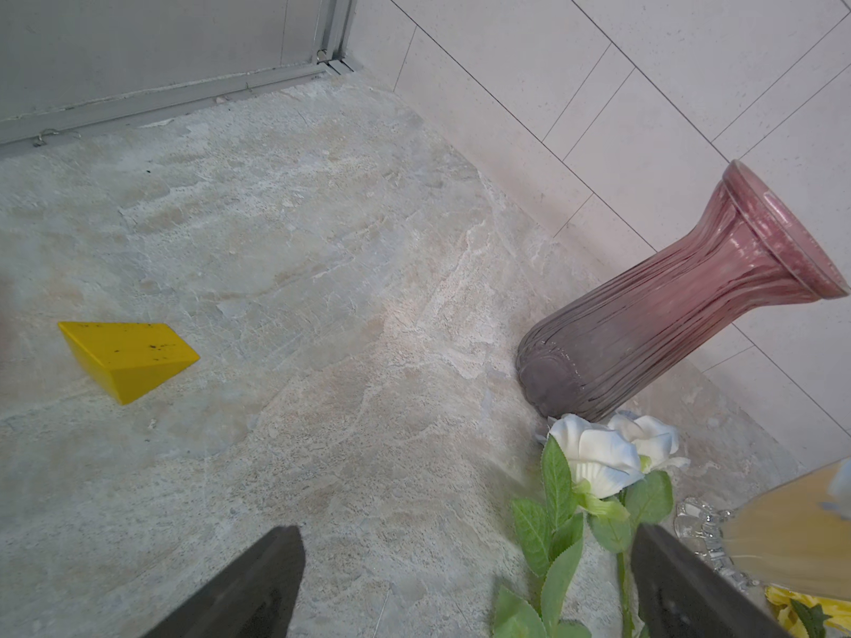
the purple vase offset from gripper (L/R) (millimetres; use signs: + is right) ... +157
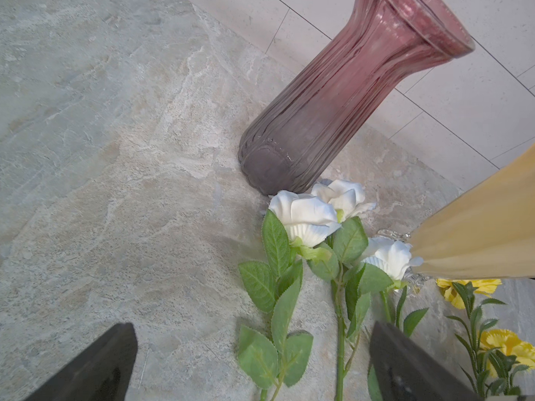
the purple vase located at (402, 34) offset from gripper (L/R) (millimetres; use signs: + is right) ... +93
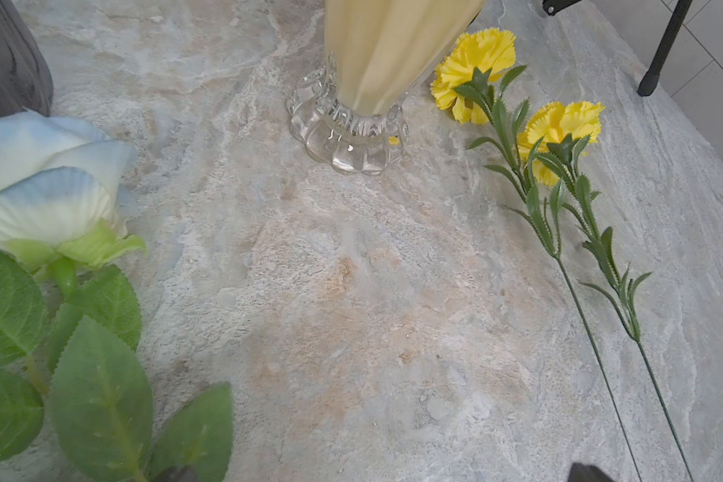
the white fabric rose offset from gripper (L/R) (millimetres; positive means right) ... -140
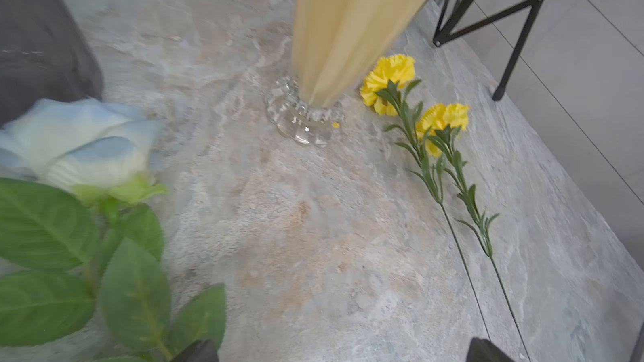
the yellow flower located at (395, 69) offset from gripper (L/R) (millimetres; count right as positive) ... +62
